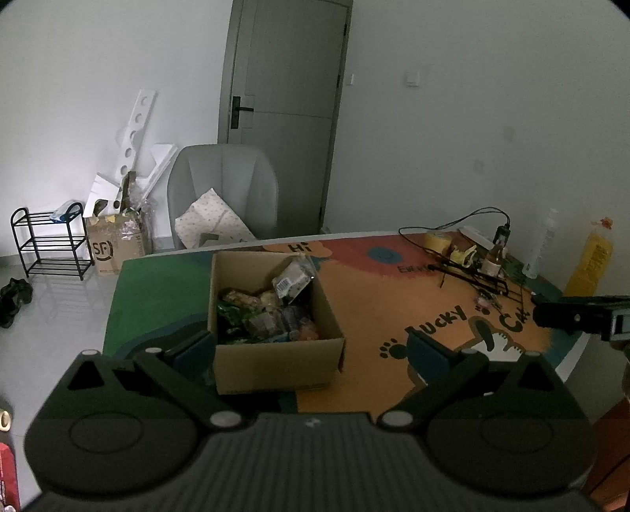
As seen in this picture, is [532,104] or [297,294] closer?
[297,294]

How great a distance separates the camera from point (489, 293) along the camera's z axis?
62.5 cm

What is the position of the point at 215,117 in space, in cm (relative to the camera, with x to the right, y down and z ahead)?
(-65.6, -100.1, 175.1)

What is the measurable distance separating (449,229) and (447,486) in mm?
1260

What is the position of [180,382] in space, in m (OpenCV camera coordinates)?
(-0.038, 0.034, 0.073)

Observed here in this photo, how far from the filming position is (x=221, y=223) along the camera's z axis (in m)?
1.17

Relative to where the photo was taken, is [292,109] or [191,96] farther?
[292,109]

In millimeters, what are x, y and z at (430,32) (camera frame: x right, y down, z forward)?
(608, -1176, 1053)

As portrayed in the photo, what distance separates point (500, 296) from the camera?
25.04 inches

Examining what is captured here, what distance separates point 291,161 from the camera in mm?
2131

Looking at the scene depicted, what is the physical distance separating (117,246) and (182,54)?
133.9 cm

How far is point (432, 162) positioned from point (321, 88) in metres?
1.16

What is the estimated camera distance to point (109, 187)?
4.729 ft

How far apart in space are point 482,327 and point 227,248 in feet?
2.00

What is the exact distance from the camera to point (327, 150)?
2188 mm

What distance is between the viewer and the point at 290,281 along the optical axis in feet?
1.46

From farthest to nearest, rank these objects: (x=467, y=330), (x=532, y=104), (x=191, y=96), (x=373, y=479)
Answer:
(x=191, y=96) > (x=532, y=104) > (x=467, y=330) > (x=373, y=479)

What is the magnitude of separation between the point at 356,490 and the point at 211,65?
7.021 ft

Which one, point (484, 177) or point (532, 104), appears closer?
point (532, 104)

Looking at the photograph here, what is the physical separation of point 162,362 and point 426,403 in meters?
0.08

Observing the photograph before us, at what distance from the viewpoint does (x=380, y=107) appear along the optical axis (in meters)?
1.57

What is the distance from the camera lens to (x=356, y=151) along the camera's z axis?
1.88m

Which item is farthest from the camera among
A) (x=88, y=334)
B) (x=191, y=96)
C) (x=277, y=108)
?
(x=277, y=108)
